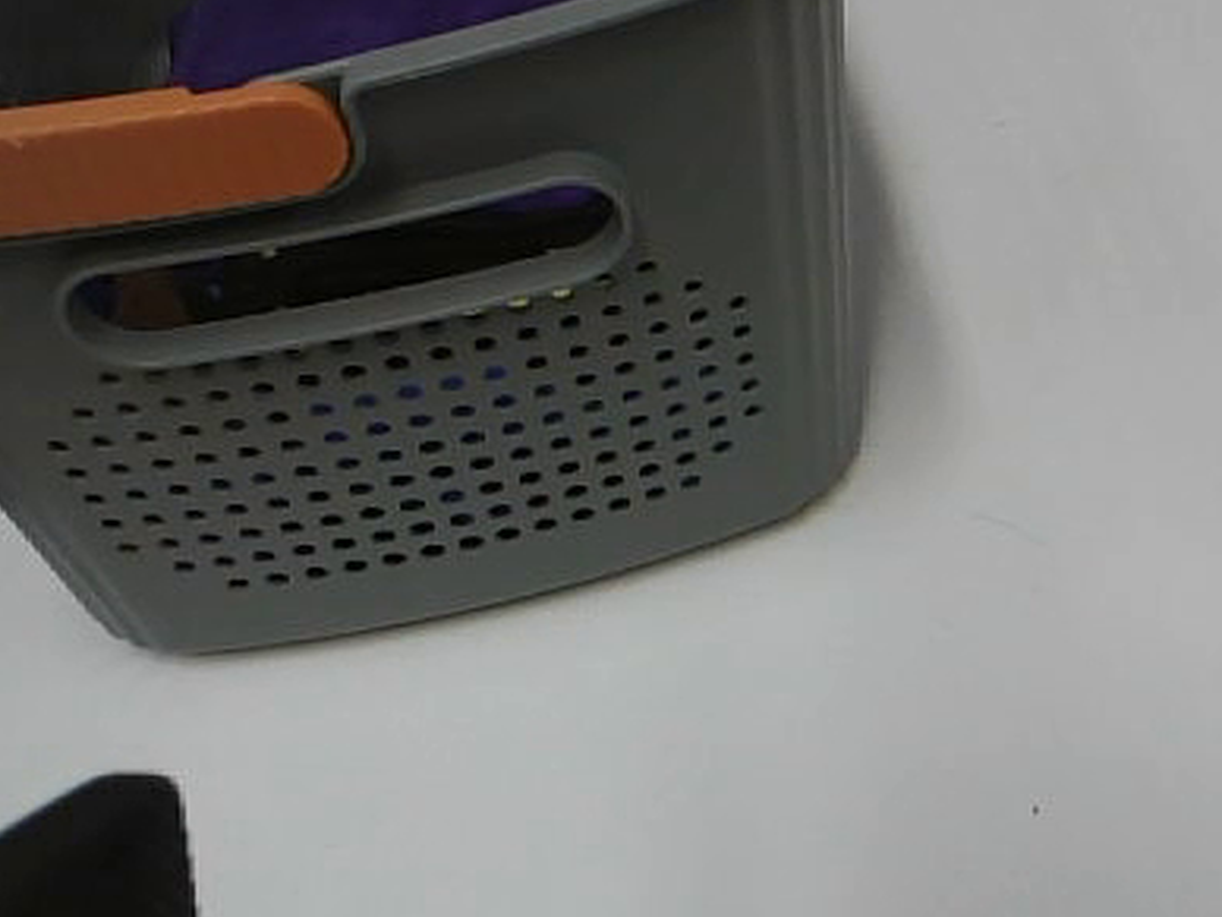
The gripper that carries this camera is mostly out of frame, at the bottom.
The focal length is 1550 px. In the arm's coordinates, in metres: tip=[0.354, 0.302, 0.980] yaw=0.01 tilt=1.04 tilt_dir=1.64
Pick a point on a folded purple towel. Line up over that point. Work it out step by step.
Folded purple towel: at (351, 17)
Going straight down, the gripper lands: below the image
Offset right in the image ≈ -0.163 m
Offset up in the image ≈ 0.379 m
Image right, in the arm's axes = (cos(yaw), sin(yaw)) = (cos(0.01), sin(0.01)) = (1.000, 0.010)
Image up, in the arm's axes = (-sin(yaw), cos(yaw)) = (-0.010, 1.000)
Move = offset right × image right + offset up × image up = -0.163 × (1.000, 0.010) + 0.379 × (-0.010, 1.000) = (-0.167, 0.377) m
Target = tip + move = (0.354, 0.302) + (-0.167, 0.377) = (0.187, 0.679) m
Length of the move = √((-0.167)² + 0.377²) = 0.412 m
Lined up to begin with (within 0.02 m)? 0.412 ≥ 0.02, so no
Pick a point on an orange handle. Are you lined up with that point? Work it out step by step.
Orange handle: at (74, 159)
Going straight down, the gripper lands: below the image
Offset right in the image ≈ -0.142 m
Offset up in the image ≈ 0.175 m
Image right, in the arm's axes = (cos(yaw), sin(yaw)) = (cos(0.01), sin(0.01)) = (1.000, 0.010)
Image up, in the arm's axes = (-sin(yaw), cos(yaw)) = (-0.010, 1.000)
Move = offset right × image right + offset up × image up = -0.142 × (1.000, 0.010) + 0.175 × (-0.010, 1.000) = (-0.144, 0.174) m
Target = tip + move = (0.354, 0.302) + (-0.144, 0.174) = (0.210, 0.476) m
Length of the move = √((-0.144)² + 0.174²) = 0.226 m
Lined up (within 0.02 m)? 0.226 ≥ 0.02, so no
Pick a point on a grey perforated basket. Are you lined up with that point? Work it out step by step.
Grey perforated basket: at (448, 414)
Going straight down, the gripper lands: below the image
Offset right in the image ≈ -0.101 m
Offset up in the image ≈ 0.195 m
Image right, in the arm's axes = (cos(yaw), sin(yaw)) = (cos(0.01), sin(0.01)) = (1.000, 0.010)
Image up, in the arm's axes = (-sin(yaw), cos(yaw)) = (-0.010, 1.000)
Move = offset right × image right + offset up × image up = -0.101 × (1.000, 0.010) + 0.195 × (-0.010, 1.000) = (-0.103, 0.194) m
Target = tip + move = (0.354, 0.302) + (-0.103, 0.194) = (0.251, 0.496) m
Length of the move = √((-0.103)² + 0.194²) = 0.220 m
Lined up (within 0.02 m)? 0.220 ≥ 0.02, so no
